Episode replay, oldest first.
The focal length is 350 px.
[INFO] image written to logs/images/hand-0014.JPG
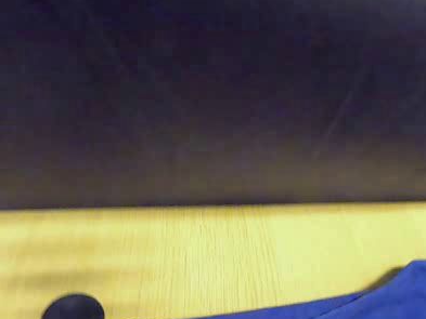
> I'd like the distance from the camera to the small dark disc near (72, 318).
around 22.3 centimeters
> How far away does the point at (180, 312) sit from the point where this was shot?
around 23.9 centimeters
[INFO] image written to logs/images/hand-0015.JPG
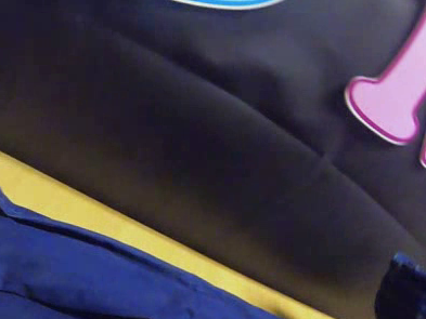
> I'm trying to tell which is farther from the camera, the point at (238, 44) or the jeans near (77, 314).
the point at (238, 44)
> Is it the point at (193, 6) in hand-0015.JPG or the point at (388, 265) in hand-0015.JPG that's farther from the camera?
the point at (388, 265) in hand-0015.JPG
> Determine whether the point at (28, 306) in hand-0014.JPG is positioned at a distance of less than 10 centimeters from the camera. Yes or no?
no
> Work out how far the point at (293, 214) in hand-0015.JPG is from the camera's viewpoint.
around 44.6 centimeters
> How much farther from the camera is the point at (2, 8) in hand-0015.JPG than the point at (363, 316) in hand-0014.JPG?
8.8 centimeters
